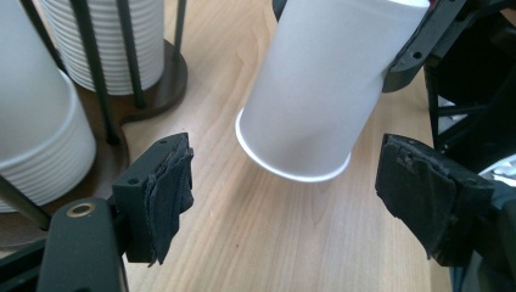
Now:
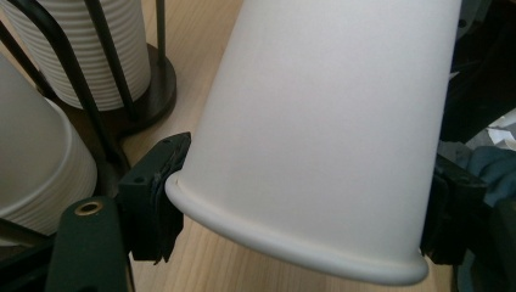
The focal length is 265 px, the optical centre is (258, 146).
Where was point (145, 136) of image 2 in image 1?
[149, 125]
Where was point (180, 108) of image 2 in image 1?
[187, 104]
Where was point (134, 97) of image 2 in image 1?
[144, 86]
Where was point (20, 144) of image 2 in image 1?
[23, 99]
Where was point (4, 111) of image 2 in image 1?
[13, 62]
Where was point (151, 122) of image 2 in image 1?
[157, 112]
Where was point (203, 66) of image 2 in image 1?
[216, 68]
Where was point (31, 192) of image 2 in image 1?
[25, 153]
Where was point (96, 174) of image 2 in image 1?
[94, 153]
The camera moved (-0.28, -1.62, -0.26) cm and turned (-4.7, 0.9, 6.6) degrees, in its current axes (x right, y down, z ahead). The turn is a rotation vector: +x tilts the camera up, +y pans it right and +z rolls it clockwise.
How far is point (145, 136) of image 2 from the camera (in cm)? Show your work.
Match in image 1: (149, 125)
Lens distortion: small
Without the rotation = (149, 125) rotated by (4.7, -0.9, -6.6) degrees = (140, 116)
Parallax in y = 116 - 136 = -20 px
Pixels from centre = 116 - 146 = -30 px
Depth = (focal length · move down - pixels from centre · move ahead) / parallax = (265 · (-1.62) - (-30) · (-0.26)) / (-20) = (-429.3 - 7.8) / (-20) = -437.1 / (-20) = 21.9 cm
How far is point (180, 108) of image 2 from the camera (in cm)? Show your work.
Match in image 1: (187, 104)
Lens distortion: small
Without the rotation = (187, 104) rotated by (4.7, -0.9, -6.6) degrees = (176, 90)
Parallax in y = 90 - 108 = -18 px
Pixels from centre = 90 - 146 = -56 px
Depth = (focal length · move down - pixels from centre · move ahead) / parallax = (265 · (-1.62) - (-56) · (-0.26)) / (-18) = (-429.3 - 14.56) / (-18) = -443.86 / (-18) = 24.7 cm
